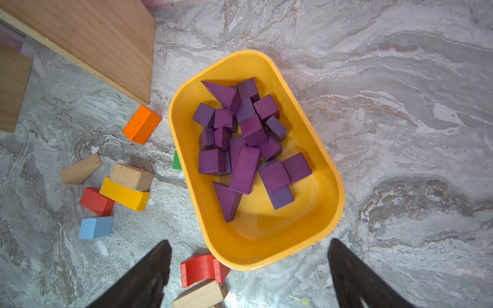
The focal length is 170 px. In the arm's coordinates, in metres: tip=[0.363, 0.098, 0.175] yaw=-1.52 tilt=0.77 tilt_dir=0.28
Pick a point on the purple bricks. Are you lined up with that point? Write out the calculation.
Purple bricks: at (244, 138)
Spot straight below the gripper: (271, 222)
Error right in the image ≈ -0.031 m
Error up in the image ≈ 0.104 m
Image right, in the arm's axes = (cos(yaw), sin(yaw)) = (cos(-1.52), sin(-1.52)) = (0.051, -0.999)
Image up, in the arm's axes = (-sin(yaw), cos(yaw)) = (0.999, 0.051)
Move = error right · image right + error up · image up = -0.031 · (0.051, -0.999) + 0.104 · (0.999, 0.051) = (0.102, 0.036) m
New position = tip + move = (0.363, 0.098) + (0.102, 0.036) = (0.465, 0.134) m
Length of the move = √(0.102² + 0.036²) = 0.108 m
Lined up (within 0.02 m)? 0.108 ≥ 0.02, so no
